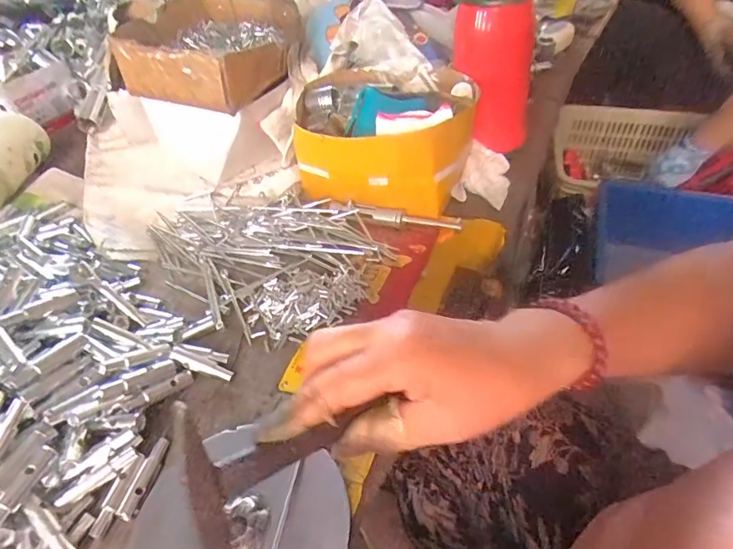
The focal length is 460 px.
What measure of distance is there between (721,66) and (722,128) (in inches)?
14.29

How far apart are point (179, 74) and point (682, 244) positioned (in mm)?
983

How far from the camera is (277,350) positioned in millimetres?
374

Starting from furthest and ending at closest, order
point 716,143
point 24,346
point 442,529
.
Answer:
point 716,143
point 442,529
point 24,346

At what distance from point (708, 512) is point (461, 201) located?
0.32 meters

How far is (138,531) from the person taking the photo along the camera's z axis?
0.28m

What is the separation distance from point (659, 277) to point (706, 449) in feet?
1.85

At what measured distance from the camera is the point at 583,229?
958 mm

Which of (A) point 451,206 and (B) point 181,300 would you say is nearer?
(B) point 181,300

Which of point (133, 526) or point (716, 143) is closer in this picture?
point (133, 526)

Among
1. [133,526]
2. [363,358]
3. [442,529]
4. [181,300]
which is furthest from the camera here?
[442,529]

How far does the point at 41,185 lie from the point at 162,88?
0.668 feet

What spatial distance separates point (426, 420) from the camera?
0.25m

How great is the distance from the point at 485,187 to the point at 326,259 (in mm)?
183

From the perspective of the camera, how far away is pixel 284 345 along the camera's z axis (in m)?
0.38

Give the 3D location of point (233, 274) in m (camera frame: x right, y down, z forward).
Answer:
(-0.126, 0.000, 0.440)

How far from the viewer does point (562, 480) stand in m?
0.44

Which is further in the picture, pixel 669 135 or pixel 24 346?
pixel 669 135

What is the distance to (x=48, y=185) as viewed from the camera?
556 millimetres

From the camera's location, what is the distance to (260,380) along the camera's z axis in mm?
354

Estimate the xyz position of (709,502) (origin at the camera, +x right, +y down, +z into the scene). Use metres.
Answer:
(0.182, 0.121, 0.246)

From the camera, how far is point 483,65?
466mm

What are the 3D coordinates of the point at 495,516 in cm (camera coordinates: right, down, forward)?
(12.6, 23.6, 45.3)
